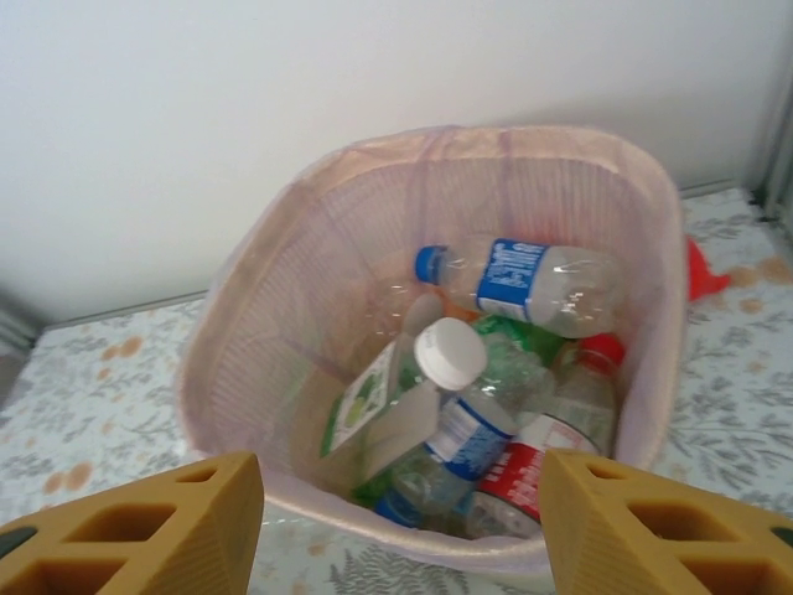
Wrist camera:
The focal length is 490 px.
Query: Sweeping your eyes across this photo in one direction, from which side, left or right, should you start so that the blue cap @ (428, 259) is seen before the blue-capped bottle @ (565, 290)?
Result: Left
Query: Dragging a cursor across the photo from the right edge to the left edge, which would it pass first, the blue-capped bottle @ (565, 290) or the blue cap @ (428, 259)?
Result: The blue-capped bottle
